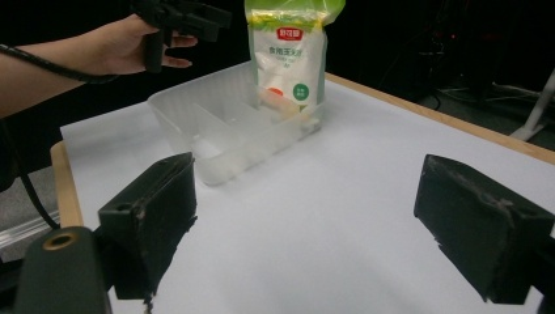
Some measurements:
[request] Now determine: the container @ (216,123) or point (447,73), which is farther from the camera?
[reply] Point (447,73) is further.
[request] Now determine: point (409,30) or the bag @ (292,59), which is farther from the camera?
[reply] Point (409,30) is further.
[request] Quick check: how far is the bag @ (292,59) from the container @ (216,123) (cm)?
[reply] Straight line: 14.7cm.
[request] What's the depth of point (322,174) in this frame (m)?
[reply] Around 0.374m.
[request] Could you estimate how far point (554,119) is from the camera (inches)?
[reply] The camera is 58.9in from point (554,119).
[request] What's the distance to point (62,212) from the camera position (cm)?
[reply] I'd estimate 35.9cm.
